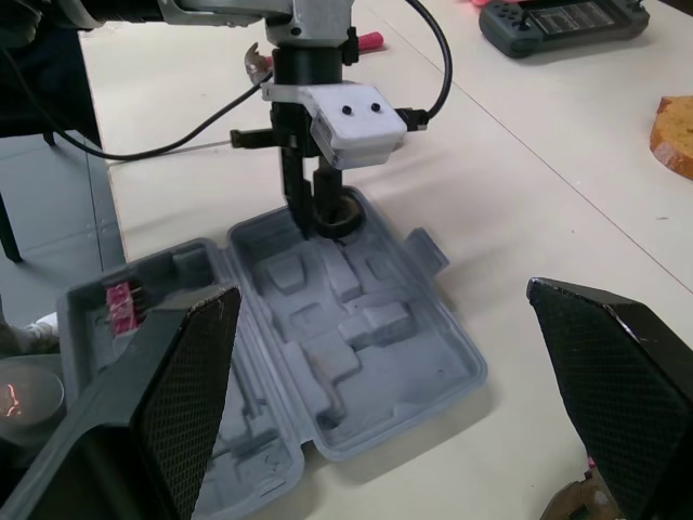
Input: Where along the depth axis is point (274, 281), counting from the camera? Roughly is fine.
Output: Around 33 cm
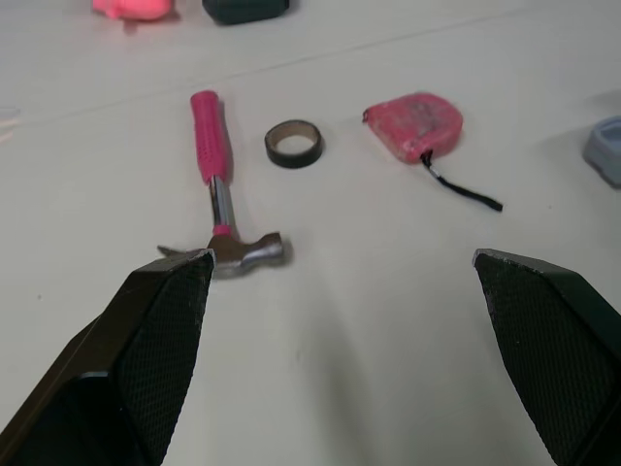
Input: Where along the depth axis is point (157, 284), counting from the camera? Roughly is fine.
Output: Around 7 cm
